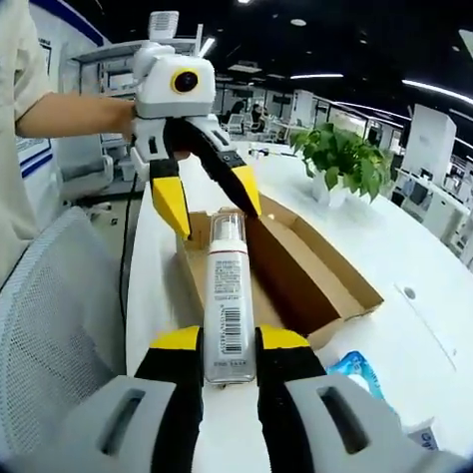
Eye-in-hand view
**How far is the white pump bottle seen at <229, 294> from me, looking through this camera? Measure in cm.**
It's roughly 11.8 centimeters from the lens.

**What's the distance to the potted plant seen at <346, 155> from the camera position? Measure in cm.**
The camera is 55.1 centimeters from the potted plant seen at <346, 155>.

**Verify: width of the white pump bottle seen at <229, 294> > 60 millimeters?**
Nope

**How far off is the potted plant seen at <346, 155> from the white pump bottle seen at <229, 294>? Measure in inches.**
~24.9 inches

